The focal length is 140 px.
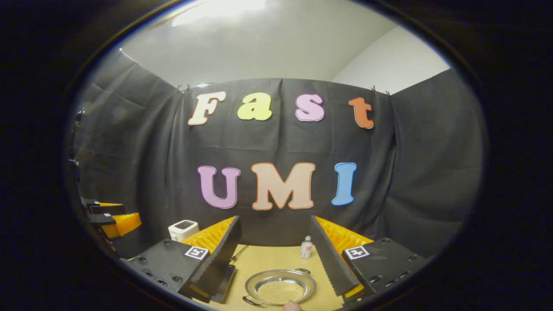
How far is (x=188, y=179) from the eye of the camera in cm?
76.2

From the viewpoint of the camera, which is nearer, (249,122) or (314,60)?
(249,122)

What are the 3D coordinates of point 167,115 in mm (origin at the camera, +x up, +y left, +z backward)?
(372, 832, -762)

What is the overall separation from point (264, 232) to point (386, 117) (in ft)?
4.51

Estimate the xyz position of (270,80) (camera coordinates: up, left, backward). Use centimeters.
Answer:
(67.3, 4.7, -89.9)

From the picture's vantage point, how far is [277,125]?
840mm

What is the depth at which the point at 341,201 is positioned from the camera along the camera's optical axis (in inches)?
30.73

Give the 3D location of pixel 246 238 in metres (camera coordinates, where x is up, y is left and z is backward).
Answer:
(-0.600, 0.202, -0.763)

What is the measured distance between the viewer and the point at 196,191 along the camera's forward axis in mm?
754

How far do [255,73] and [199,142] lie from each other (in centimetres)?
226.4

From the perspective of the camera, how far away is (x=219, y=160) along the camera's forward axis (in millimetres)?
799

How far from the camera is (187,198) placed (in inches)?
29.07

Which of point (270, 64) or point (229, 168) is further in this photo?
point (270, 64)

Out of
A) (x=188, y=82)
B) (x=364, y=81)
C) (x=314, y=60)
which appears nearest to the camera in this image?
(x=364, y=81)

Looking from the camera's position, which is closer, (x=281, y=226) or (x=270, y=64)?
(x=281, y=226)

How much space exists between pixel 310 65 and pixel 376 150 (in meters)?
2.24

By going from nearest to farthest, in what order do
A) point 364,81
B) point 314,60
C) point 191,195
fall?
1. point 191,195
2. point 364,81
3. point 314,60

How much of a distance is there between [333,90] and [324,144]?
0.53m

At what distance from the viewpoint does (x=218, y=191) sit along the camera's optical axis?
779 mm

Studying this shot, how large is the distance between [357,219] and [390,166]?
1.698ft

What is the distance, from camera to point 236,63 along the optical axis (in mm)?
1838

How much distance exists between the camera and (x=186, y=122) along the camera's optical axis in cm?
81.5

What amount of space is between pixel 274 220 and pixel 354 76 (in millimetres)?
2319
